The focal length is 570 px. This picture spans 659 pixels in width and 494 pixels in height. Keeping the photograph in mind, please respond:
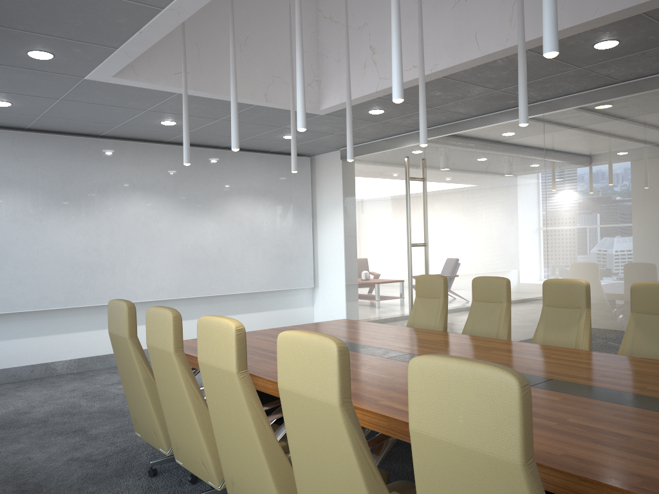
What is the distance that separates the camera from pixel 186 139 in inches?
227

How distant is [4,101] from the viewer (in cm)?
647

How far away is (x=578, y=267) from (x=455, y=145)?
251 centimetres

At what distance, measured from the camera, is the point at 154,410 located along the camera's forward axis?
4124 millimetres

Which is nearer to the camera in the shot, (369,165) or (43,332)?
(43,332)

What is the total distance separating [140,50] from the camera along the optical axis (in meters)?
4.91

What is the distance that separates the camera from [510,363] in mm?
4041

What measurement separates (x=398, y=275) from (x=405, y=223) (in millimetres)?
856

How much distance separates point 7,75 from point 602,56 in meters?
5.73

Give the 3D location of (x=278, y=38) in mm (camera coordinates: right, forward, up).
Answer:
(-617, 6879, 2509)

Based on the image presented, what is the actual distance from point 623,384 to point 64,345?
750 centimetres

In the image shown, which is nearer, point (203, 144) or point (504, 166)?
point (504, 166)

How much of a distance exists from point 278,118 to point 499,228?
3345 mm

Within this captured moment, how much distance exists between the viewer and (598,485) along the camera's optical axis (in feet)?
6.73

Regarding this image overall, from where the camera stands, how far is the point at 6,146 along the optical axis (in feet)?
25.3

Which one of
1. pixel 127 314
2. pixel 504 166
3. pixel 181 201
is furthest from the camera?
pixel 181 201

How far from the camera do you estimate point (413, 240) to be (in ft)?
29.5

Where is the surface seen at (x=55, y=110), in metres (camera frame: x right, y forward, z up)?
(-3.35, 6.97, 1.66)

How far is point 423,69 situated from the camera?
199 inches

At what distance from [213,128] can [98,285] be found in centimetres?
288

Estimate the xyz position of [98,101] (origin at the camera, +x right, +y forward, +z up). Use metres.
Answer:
(-2.67, 6.58, 1.68)

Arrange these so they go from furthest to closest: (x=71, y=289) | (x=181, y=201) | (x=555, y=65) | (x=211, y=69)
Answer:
(x=181, y=201) > (x=71, y=289) > (x=211, y=69) > (x=555, y=65)

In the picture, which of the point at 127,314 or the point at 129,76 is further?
the point at 129,76
